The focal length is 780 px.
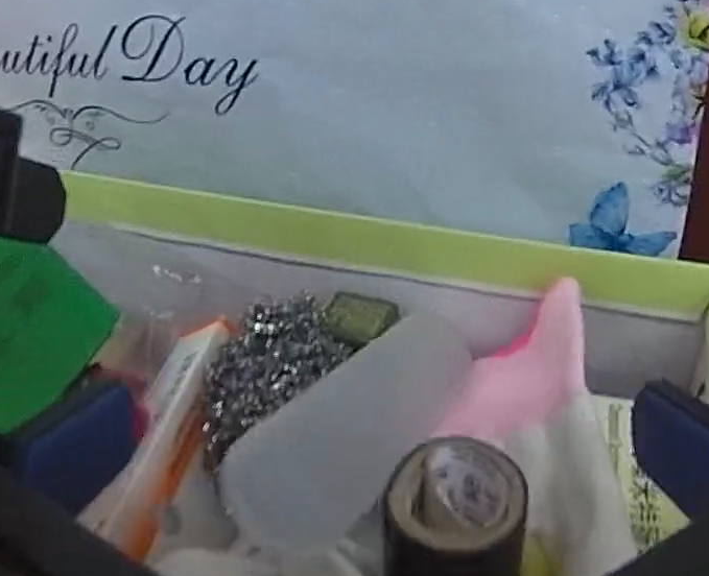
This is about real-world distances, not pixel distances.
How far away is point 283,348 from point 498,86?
0.365 feet

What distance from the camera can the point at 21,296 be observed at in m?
0.206

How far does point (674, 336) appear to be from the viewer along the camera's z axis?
0.776ft

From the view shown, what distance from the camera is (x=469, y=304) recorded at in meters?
0.251

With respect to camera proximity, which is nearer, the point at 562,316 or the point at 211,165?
the point at 562,316

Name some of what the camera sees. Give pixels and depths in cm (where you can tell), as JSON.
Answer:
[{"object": "frosted tube", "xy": [346, 406]}, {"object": "tape roll", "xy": [456, 508]}, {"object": "steel scourer", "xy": [273, 355], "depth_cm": 21.4}, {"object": "pink cloth", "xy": [534, 363]}]

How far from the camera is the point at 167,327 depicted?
0.964 feet

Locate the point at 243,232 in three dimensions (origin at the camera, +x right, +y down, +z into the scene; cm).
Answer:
(-3.8, -1.9, 26.4)

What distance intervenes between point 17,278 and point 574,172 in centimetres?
18.2

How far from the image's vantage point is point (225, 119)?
27.8cm

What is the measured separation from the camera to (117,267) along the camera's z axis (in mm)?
289

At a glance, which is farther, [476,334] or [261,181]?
[261,181]

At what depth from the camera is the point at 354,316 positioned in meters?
0.252

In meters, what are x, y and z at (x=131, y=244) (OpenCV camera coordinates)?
(-0.083, -0.015, 0.281)

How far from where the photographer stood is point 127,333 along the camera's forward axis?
0.960 ft

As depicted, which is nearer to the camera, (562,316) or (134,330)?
(562,316)

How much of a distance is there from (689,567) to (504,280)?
0.183m

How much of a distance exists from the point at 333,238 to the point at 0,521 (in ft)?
0.626
